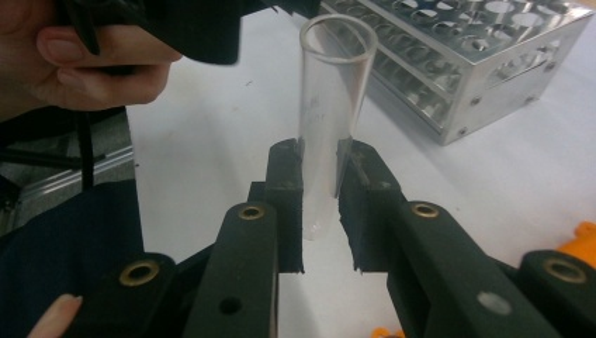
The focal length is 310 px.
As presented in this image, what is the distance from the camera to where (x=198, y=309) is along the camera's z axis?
0.160 feet

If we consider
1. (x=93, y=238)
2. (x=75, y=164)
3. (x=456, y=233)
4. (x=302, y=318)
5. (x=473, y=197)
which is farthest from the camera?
(x=75, y=164)

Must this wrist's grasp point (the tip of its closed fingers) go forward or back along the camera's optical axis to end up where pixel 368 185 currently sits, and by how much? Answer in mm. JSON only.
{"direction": "back", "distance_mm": 34}

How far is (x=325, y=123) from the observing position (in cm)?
7.7

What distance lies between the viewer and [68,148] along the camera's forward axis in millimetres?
1258

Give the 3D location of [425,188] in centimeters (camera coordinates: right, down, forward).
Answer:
(9.3, 1.4, 22.1)

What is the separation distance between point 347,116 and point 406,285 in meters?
0.043

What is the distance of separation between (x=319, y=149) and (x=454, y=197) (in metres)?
0.169

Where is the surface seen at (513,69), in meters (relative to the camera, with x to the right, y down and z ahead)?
(0.147, -0.067, 0.207)

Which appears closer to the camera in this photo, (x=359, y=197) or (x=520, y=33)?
(x=359, y=197)

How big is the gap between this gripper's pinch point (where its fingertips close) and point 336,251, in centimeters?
10.2

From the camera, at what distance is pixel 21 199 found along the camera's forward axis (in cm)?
114.5

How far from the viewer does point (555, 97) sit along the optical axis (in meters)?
0.255

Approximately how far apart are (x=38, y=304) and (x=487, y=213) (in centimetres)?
34.6

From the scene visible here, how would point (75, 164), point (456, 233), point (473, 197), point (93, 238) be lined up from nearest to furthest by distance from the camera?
point (456, 233), point (473, 197), point (93, 238), point (75, 164)

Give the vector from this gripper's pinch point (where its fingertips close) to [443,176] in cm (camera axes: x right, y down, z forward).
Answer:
(9.9, -0.1, 11.3)

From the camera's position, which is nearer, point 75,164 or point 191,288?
point 191,288

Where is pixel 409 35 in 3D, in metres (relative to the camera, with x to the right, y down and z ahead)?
(0.085, -0.101, 0.231)

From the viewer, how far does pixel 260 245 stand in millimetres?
63

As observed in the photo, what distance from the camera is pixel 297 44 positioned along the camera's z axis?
359mm

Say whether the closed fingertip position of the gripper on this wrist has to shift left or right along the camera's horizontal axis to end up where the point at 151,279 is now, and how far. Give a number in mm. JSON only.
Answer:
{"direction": "left", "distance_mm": 36}

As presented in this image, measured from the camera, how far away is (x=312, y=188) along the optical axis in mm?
93

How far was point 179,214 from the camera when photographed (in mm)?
236

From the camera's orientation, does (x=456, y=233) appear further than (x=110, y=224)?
No

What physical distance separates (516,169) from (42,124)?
1.574 m

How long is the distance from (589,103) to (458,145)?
116 millimetres

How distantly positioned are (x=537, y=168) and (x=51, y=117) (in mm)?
1546
